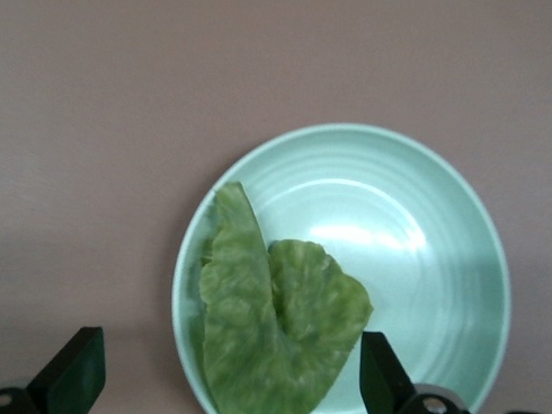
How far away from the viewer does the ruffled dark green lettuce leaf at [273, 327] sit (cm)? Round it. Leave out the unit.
23
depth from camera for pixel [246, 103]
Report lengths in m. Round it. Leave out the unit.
0.25
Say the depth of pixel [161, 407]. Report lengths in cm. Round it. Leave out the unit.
23
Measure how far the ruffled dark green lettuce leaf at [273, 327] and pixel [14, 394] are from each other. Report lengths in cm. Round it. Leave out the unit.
14
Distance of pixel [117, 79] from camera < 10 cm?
no
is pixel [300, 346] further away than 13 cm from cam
yes
